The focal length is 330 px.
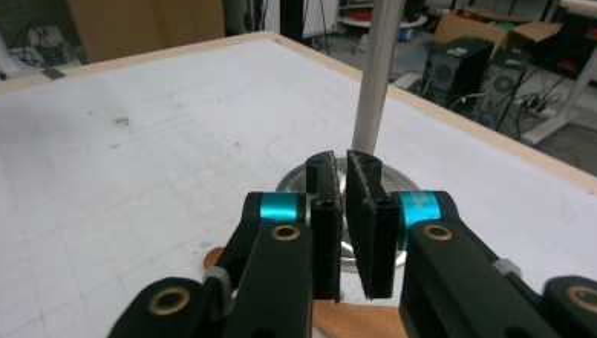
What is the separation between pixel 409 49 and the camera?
2.64 m

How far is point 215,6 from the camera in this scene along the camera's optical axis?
1.93 m

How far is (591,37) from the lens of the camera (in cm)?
212.3

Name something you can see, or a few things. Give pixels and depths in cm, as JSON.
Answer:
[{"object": "spatula blade", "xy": [357, 326], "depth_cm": 21.4}]

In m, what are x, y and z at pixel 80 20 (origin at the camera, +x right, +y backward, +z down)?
(-1.057, -1.622, -0.721)

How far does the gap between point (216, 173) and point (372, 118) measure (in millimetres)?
176

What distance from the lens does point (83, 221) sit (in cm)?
29.0

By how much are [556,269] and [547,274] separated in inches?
0.44

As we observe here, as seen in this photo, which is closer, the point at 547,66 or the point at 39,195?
the point at 39,195

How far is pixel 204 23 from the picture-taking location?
1944 mm

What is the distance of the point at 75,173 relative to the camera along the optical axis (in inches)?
13.35

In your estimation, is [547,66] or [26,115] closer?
[26,115]

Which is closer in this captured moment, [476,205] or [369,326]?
[369,326]

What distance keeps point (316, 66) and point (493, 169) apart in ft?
1.11

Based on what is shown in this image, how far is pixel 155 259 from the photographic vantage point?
0.26 metres

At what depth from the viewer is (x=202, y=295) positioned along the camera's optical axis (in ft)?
0.17

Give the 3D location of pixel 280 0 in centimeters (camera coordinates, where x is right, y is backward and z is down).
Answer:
(-7.3, -139.9, -71.2)

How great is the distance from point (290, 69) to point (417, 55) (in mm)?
2292
